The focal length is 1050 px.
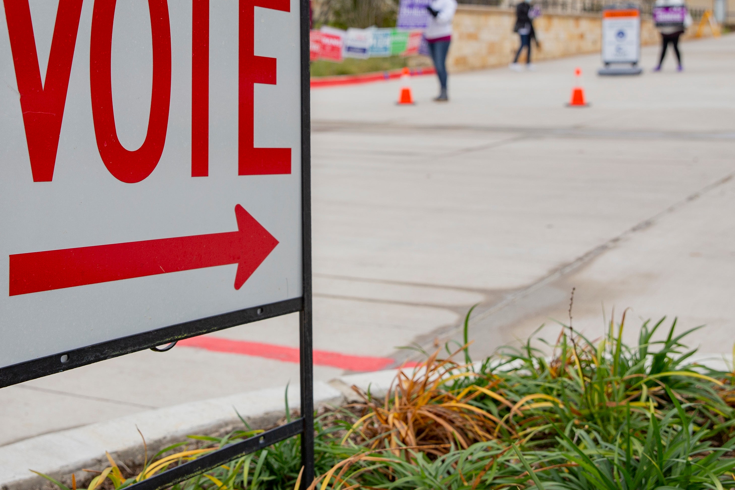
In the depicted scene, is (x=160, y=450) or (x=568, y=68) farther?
(x=568, y=68)

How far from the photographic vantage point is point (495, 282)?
5.52 meters

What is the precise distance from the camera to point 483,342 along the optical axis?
445cm

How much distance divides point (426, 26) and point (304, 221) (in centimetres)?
1895

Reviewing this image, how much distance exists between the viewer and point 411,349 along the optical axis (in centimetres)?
429

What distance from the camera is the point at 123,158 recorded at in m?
2.01

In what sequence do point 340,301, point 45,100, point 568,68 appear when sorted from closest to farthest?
1. point 45,100
2. point 340,301
3. point 568,68

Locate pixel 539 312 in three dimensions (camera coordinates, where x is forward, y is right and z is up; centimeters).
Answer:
(490, 78, -31)

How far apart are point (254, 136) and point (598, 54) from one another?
121 feet

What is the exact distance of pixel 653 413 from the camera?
258cm

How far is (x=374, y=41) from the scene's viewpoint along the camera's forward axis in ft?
91.1

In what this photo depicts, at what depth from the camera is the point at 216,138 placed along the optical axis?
7.40ft

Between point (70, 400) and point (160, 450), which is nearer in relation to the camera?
point (160, 450)

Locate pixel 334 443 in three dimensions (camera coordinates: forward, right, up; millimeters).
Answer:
(2904, -92, -542)

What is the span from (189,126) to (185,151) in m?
0.06

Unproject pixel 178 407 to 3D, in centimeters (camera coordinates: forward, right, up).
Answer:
(327, -59, -51)

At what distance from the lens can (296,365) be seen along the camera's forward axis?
4.13m

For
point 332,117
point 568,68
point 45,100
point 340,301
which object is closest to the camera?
point 45,100

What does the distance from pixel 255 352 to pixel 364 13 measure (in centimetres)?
2770

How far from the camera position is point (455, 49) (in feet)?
95.1

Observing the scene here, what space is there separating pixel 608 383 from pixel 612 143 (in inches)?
357

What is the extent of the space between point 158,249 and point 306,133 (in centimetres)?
59

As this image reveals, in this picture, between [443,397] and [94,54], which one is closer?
[94,54]
